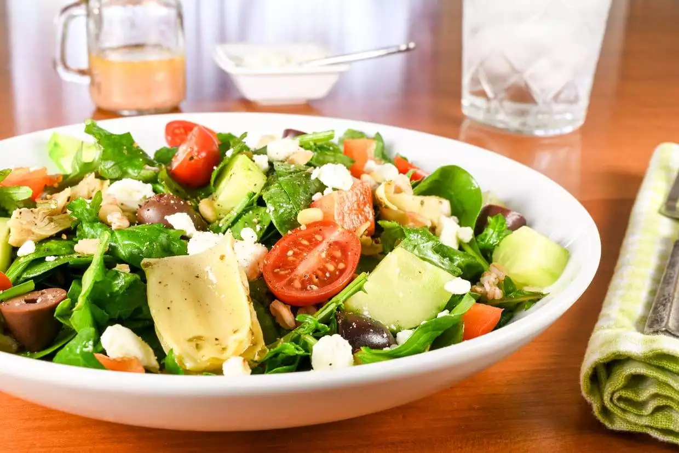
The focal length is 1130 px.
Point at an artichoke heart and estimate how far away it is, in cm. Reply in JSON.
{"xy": [203, 308], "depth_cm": 35.0}
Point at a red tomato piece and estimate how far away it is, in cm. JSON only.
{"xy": [311, 263], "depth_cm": 38.0}
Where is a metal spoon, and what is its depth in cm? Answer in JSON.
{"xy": [359, 55], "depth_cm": 71.2}
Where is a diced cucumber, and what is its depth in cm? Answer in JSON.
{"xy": [531, 258], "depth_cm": 40.1}
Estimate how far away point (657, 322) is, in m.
0.38
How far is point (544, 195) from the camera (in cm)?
44.1
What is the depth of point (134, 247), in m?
0.38
